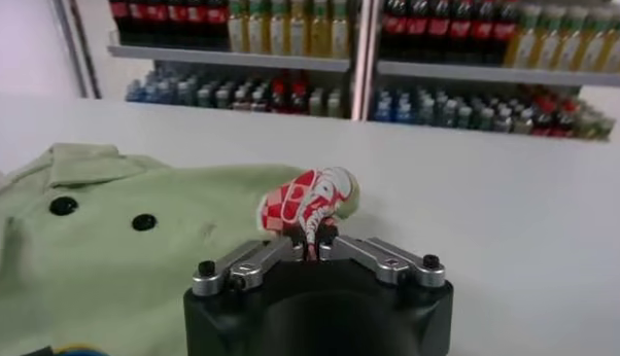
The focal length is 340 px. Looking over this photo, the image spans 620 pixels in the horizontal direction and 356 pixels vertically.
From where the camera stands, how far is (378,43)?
3.481 ft

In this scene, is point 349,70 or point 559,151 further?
point 349,70

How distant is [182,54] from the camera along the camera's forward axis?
3.964 ft

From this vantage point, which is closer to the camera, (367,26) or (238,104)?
(367,26)

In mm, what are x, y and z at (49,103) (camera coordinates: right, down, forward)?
(-339, -97, 445)

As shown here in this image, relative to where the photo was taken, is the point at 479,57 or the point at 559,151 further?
the point at 479,57

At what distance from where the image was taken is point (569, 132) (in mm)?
1168

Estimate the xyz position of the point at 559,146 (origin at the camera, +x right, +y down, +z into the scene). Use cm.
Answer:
(29.8, -3.7, 39.1)

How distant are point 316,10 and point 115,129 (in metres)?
0.95

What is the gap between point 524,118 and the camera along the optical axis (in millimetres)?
1173

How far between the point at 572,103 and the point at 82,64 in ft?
8.06

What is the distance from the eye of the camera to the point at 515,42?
1097 mm

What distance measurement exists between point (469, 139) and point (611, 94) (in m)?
1.49

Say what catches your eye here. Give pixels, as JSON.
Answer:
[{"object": "fabric", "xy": [314, 200]}]

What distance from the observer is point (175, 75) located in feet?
4.76

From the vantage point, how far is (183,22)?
119.7 centimetres

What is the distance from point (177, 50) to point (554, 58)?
129.3 cm

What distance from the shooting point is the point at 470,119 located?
4.057 ft
